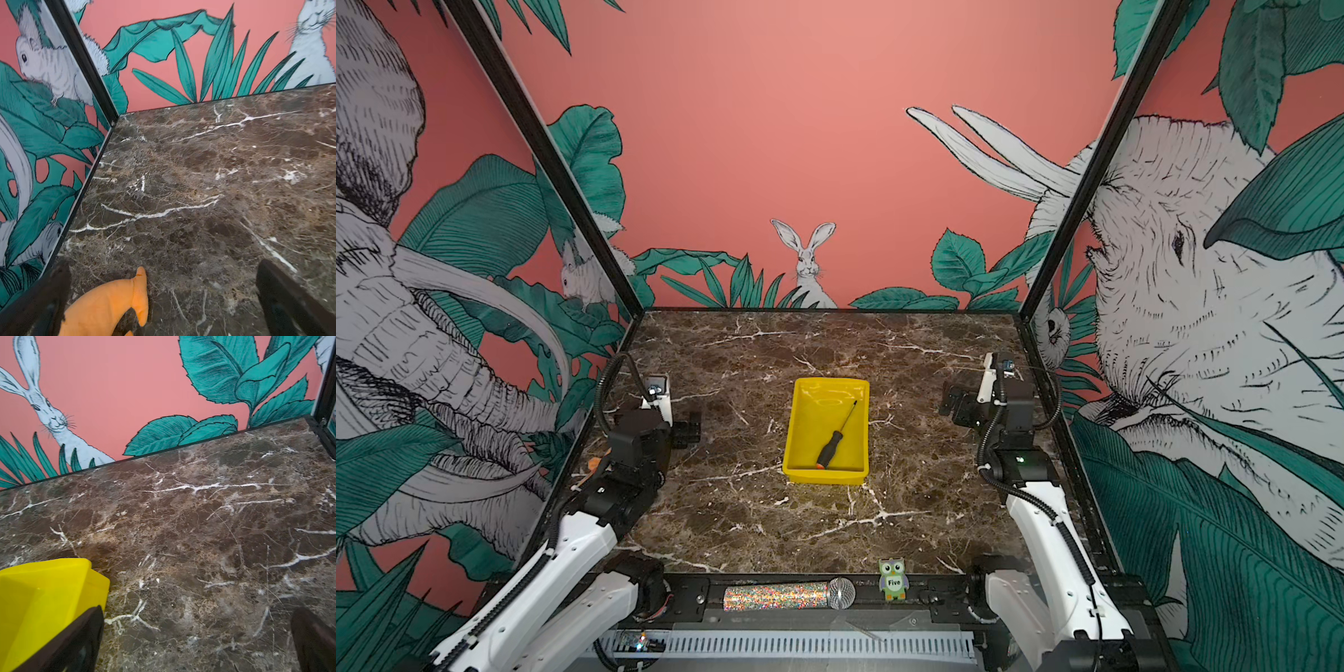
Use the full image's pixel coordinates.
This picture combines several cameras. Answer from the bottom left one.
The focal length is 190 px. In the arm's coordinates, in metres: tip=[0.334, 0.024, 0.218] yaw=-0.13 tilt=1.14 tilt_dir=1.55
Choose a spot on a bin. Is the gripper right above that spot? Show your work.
Bin: pixel (30, 597)
Going straight down, the gripper lands at: (228, 646)
Error right in the picture ≈ -0.344 m
Error up in the picture ≈ 0.072 m
Picture right, in the arm's axes = (cos(yaw), sin(yaw)) = (cos(-0.13), sin(-0.13)) = (0.992, -0.130)
Picture up, in the arm's axes = (-sin(yaw), cos(yaw)) = (0.130, 0.992)
Move = error right * picture right + error up * picture up = -0.344 * (0.992, -0.130) + 0.072 * (0.130, 0.992) = (-0.332, 0.116) m
New position = tip + move = (0.334, 0.024) + (-0.332, 0.116) = (0.002, 0.140) m
Distance to move = sqrt((-0.332)^2 + 0.116^2) = 0.352 m
Lined up (within 0.02 m)? 0.352 >= 0.02, so no
